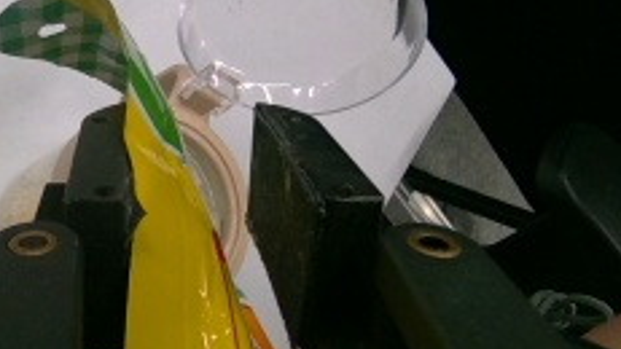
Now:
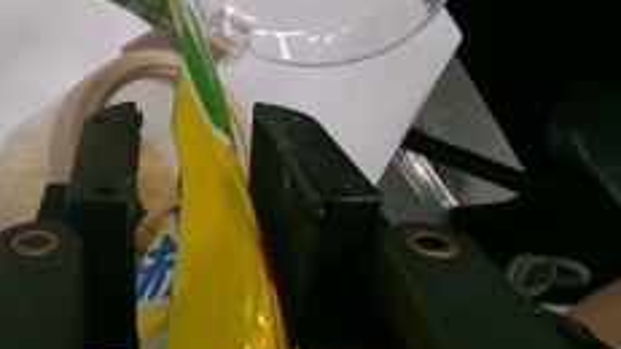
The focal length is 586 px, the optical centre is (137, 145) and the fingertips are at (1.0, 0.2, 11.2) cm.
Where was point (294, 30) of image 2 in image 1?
[279, 82]
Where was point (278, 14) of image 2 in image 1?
[264, 67]
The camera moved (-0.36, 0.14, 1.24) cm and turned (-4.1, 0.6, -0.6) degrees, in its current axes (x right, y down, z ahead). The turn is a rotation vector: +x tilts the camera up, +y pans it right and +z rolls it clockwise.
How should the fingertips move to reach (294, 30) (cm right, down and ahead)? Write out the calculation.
In image 1: (279, 82)
Lens distortion: small
With the camera's turn undone = (279, 82) rotated by (4.1, -0.6, 0.6) degrees = (275, 41)
Disparity in x = 275 − 294 = -19 px
Pixels from centre = 275 − 137 = 138 px
Depth = (focal length × move right − pixels from centre × move ahead) / disparity = (586 × (-0.36) − 138 × 1.24) / (-19) = (-210.96 − 171.12) / (-19) = -382.08 / (-19) = 20.1 cm
Right of the camera = (x − centre x) × depth / focal length = (294 − 137) × 20.1 / 586 = 5.4 cm
Down from the camera = (y − centre y) × depth / focal length = (30 − 145) × 20.1 / 586 = -3.9 cm
From the fingertips = (right, down, depth) − fingertips = (5.4, -3.9, 20.1) − (1.0, 0.2, 11.2) = (4.4, -4.1, 8.9) cm
Between the fingers? no
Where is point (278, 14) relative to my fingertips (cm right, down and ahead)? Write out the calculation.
In image 1: (264, 67)
Lens distortion: small
With the camera's turn undone = (264, 67) rotated by (4.1, -0.6, 0.6) degrees = (260, 25)
Disparity in x = 260 − 278 = -18 px
Pixels from centre = 260 − 137 = 123 px
Depth = (focal length × move right − pixels from centre × move ahead) / disparity = (586 × (-0.36) − 123 × 1.24) / (-18) = (-210.96 − 152.52) / (-18) = -363.48 / (-18) = 20.2 cm
Right of the camera = (x − centre x) × depth / focal length = (278 − 137) × 20.2 / 586 = 4.9 cm
Down from the camera = (y − centre y) × depth / focal length = (14 − 145) × 20.2 / 586 = -4.5 cm
From the fingertips = (right, down, depth) − fingertips = (4.9, -4.5, 20.2) − (1.0, 0.2, 11.2) = (3.9, -4.7, 9.0) cm
Between the fingers? no
